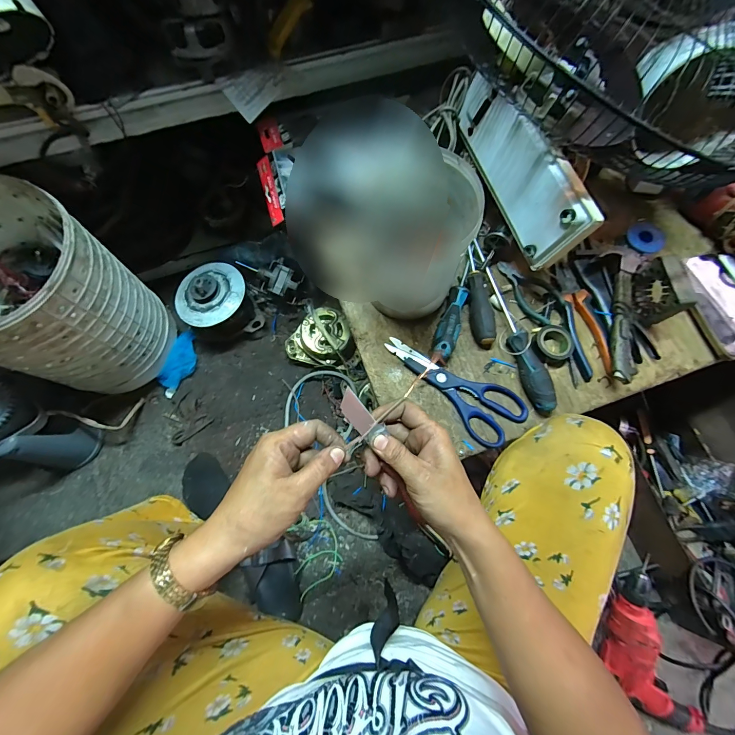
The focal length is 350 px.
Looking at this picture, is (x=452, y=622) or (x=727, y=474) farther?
(x=727, y=474)

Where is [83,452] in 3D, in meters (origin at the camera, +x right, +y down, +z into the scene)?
(-0.590, 0.176, 0.732)

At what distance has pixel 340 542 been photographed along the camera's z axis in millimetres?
721

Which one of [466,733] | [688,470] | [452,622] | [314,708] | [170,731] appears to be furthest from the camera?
[688,470]

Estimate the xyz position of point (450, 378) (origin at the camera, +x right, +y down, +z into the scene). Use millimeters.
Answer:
(114, 14, 484)

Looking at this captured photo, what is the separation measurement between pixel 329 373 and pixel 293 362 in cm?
9.1

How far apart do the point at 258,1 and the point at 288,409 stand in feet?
2.21

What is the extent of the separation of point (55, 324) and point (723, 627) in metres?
1.11

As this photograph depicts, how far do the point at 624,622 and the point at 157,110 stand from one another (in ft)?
3.70

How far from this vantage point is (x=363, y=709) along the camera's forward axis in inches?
9.27

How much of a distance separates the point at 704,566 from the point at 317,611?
72.1 cm

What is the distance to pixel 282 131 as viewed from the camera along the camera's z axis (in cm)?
56.0

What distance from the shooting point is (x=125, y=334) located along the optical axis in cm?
63.1

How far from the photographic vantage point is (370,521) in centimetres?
74.0

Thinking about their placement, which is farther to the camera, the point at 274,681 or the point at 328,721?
the point at 274,681

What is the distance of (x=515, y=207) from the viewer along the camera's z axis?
0.48 meters

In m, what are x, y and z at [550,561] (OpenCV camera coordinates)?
(0.198, 0.209, 0.380)

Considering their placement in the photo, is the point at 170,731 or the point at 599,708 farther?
the point at 170,731

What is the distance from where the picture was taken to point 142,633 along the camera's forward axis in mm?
232

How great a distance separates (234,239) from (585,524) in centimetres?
86.7

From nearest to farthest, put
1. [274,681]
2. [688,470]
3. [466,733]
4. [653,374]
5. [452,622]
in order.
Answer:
[466,733] < [274,681] < [452,622] < [653,374] < [688,470]

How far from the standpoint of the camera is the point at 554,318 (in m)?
0.53

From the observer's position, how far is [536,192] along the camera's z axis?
0.45m
